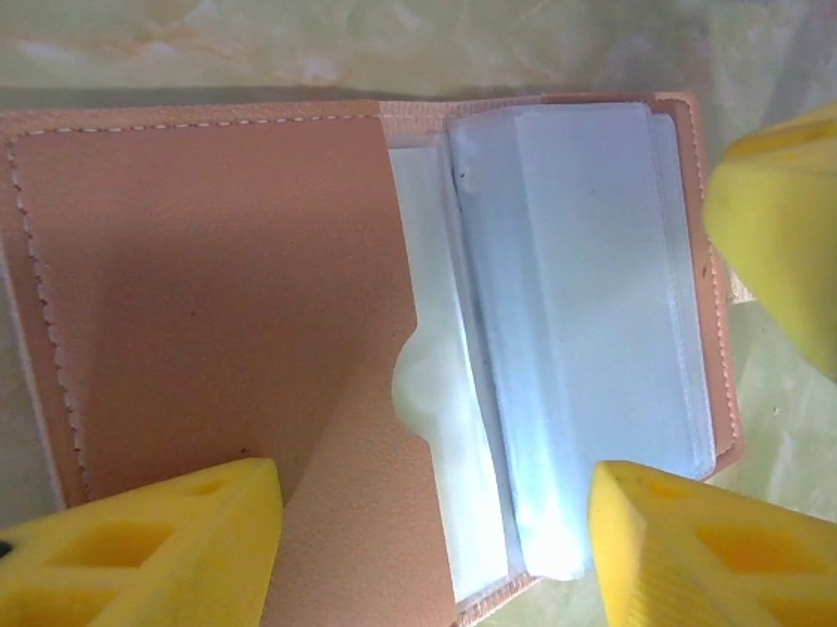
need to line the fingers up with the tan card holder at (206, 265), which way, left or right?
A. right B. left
B. left
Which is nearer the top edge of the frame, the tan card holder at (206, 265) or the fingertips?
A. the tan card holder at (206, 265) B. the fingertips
A. the tan card holder at (206, 265)
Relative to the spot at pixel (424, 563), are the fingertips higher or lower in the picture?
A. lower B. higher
B. higher
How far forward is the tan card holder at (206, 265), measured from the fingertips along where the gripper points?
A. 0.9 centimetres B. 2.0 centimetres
A. 0.9 centimetres
